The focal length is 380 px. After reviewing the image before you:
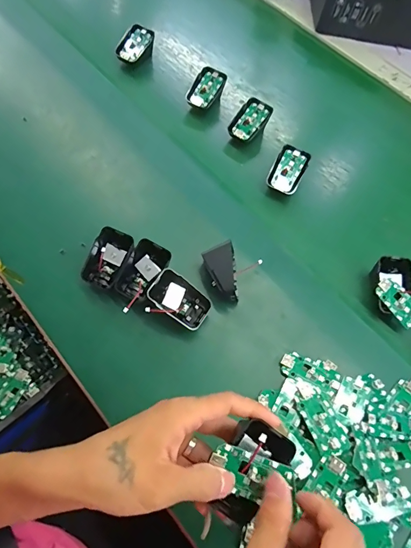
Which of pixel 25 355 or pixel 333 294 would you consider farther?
pixel 25 355

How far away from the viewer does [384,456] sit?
0.389 metres

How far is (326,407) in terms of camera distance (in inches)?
15.52

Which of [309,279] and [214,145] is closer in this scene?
[309,279]

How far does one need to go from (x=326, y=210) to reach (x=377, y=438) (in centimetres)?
29.9

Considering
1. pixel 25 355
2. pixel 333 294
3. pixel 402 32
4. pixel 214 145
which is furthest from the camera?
pixel 402 32

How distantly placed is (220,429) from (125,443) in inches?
3.37

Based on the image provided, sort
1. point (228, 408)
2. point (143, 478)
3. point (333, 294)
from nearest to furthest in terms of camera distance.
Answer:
point (143, 478) → point (228, 408) → point (333, 294)

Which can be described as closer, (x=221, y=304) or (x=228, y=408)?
(x=228, y=408)

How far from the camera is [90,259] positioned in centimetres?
44.8

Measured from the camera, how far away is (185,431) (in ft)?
0.875

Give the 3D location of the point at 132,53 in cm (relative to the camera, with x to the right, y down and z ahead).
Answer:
(-12.2, -36.8, 63.6)

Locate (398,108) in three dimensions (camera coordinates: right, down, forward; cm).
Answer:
(35.7, -30.6, 70.5)

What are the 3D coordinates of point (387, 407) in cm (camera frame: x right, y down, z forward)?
(19.4, 14.2, 40.7)

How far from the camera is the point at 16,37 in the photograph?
68.2 cm

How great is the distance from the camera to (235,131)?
1.898ft

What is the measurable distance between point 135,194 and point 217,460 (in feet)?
1.194

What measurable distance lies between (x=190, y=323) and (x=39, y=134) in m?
0.362

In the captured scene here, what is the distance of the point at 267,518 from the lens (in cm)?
25.3

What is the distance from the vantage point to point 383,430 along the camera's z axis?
15.50 inches

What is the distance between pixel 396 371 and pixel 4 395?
19.06 inches

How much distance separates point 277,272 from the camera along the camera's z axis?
1.607 feet

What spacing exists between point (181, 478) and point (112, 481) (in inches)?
1.71
